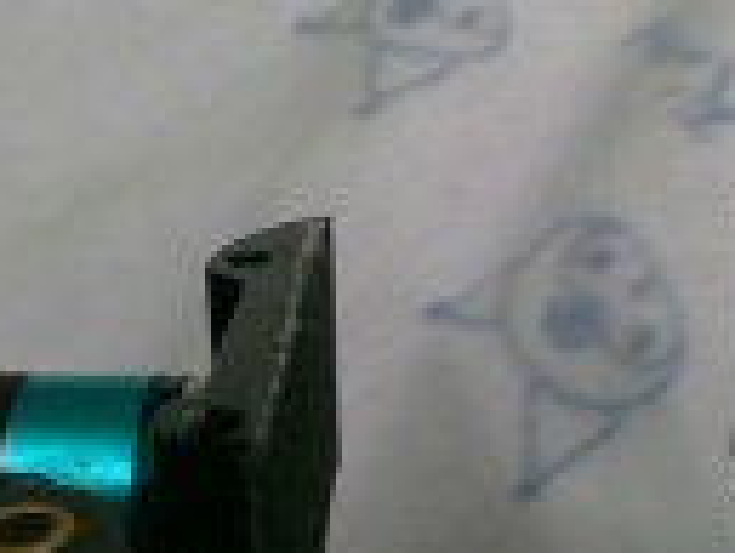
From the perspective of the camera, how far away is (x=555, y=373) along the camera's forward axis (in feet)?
0.452

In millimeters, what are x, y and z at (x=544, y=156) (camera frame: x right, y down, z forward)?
(22, -15, 154)

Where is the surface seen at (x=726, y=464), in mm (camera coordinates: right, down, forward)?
(38, 20, 129)

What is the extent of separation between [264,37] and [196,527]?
11.2cm

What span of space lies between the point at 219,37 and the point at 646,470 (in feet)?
0.282

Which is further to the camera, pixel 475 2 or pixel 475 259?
pixel 475 2

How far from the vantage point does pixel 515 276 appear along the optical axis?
5.72 inches

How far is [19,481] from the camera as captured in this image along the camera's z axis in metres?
0.078

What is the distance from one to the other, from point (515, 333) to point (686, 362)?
19 millimetres

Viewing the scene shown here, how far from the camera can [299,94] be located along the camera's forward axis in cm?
16.6

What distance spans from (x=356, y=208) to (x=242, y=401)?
3.18 inches

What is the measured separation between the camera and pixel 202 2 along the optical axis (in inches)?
7.03

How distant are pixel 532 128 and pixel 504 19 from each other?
20 millimetres

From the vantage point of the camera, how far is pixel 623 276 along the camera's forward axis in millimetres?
143

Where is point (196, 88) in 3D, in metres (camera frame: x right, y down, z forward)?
(-0.023, -0.026, 0.170)

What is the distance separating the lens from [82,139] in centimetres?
16.8

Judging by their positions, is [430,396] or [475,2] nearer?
[430,396]

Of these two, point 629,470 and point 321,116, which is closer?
point 629,470

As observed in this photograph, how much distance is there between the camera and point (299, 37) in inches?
6.77

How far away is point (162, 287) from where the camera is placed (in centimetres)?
15.2
